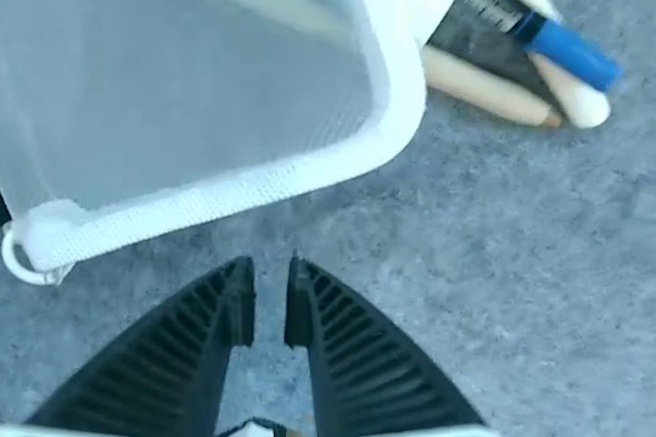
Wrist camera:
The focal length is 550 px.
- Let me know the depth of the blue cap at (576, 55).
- approximately 15.0 centimeters
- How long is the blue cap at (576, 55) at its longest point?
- approximately 2.5 centimeters
